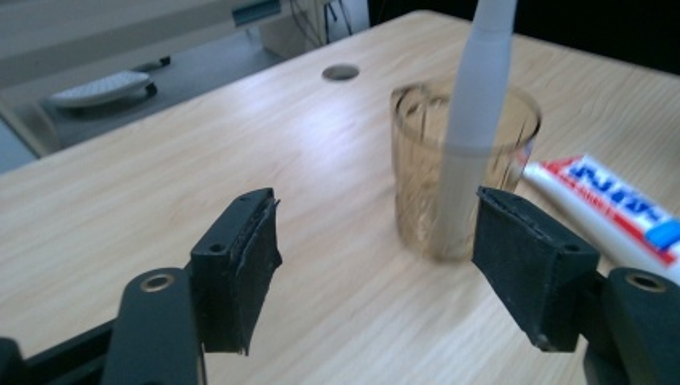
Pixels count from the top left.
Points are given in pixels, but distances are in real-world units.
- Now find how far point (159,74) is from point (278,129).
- 1.769 metres
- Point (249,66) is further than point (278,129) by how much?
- 1.421 metres
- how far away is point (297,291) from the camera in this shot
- 0.235 metres
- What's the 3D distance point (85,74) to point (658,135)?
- 1.424 metres
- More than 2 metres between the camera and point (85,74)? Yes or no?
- no
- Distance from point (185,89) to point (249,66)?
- 0.340 metres
